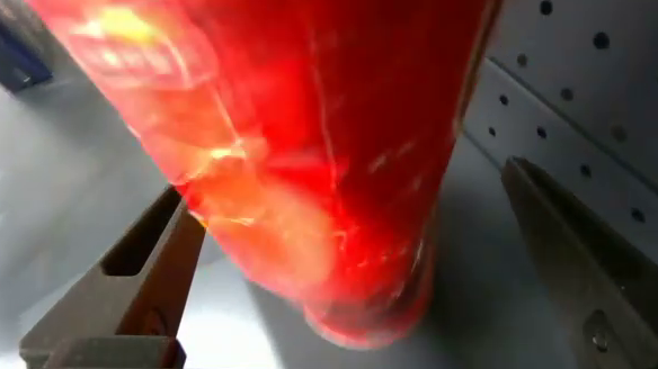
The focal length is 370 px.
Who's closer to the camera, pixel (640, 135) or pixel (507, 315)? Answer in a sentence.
When pixel (640, 135) and pixel (507, 315) are compared by distance to the camera, the closer is pixel (640, 135).
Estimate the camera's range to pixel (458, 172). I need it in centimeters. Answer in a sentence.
Relative to the camera, pixel (458, 172) sits at a depth of 23.2 cm.
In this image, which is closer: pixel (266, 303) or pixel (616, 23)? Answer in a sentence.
When pixel (266, 303) and pixel (616, 23) are compared by distance to the camera, the closer is pixel (616, 23).
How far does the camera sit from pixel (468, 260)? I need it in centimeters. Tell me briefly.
The z-distance from the camera to pixel (468, 260) is 20.6 cm.
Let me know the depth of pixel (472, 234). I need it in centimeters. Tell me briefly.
Pixel (472, 234) lies at roughly 21.3 cm from the camera.
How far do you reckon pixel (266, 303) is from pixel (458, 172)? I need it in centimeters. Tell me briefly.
From pixel (266, 303) to pixel (458, 172) it is 14.1 cm.
